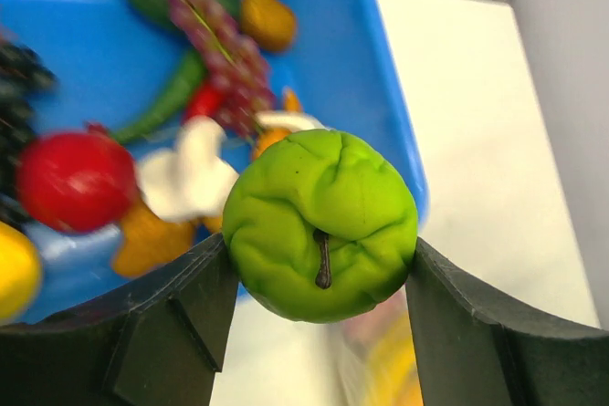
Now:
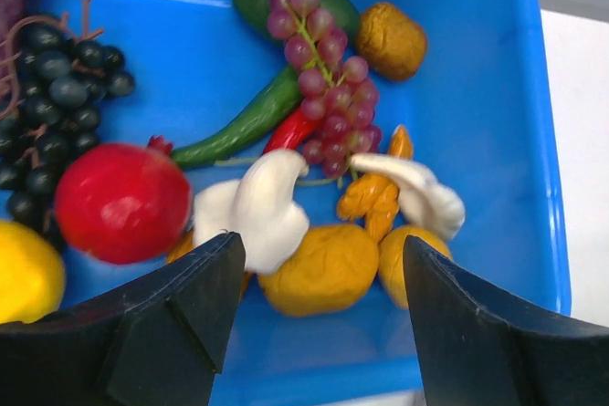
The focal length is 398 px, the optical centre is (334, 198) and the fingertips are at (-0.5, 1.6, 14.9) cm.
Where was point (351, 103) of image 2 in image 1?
[252, 76]
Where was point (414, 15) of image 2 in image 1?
out of view
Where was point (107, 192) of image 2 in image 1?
[71, 173]
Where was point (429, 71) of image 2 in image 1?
[302, 43]
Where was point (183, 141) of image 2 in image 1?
[110, 125]
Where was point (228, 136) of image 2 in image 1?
[152, 113]
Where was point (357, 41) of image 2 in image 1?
[241, 24]
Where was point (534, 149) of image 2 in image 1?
[388, 98]
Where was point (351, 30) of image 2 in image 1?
[235, 15]
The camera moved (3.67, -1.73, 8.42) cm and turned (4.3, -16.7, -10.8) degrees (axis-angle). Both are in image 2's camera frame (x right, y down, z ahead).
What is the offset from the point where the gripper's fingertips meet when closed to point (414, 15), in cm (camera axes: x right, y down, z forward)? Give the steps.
Match in image 1: out of view, so can't triangulate
Estimated depth: about 34.1 cm
Right of the camera = (x - centre x) * depth / focal length = (414 - 334) * 34.1 / 398 = 6.9 cm
Down from the camera = (y - centre y) * depth / focal length = (15 - 198) * 34.1 / 398 = -15.7 cm
From the fingertips = (right, down, depth) - fingertips = (6.9, -15.7, 34.1) - (-0.5, 1.6, 14.9) = (7.4, -17.3, 19.2) cm
Between the fingers? no
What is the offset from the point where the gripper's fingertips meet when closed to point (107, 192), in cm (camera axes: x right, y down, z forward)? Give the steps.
Match in image 1: (71, 173)
Lens distortion: small
Corrected for the turn = (71, 173) rotated by (-4.3, 16.7, 10.8) degrees = (220, 172)
Parallax in x = 220 - 107 = 113 px
Pixels from centre = 220 - 334 = -114 px
Depth = (focal length * move right - pixels from centre * move ahead) / parallax = (398 * 3.67 - (-114) * 8.42) / 113 = (1460.66 - (-959.88)) / 113 = 2420.54 / 113 = 21.4 cm
Right of the camera = (x - centre x) * depth / focal length = (107 - 334) * 21.4 / 398 = -12.2 cm
Down from the camera = (y - centre y) * depth / focal length = (192 - 198) * 21.4 / 398 = -0.3 cm
From the fingertips = (right, down, depth) - fingertips = (-12.2, -0.3, 21.4) - (-0.5, 1.6, 14.9) = (-11.7, -1.9, 6.5) cm
Between the fingers? no
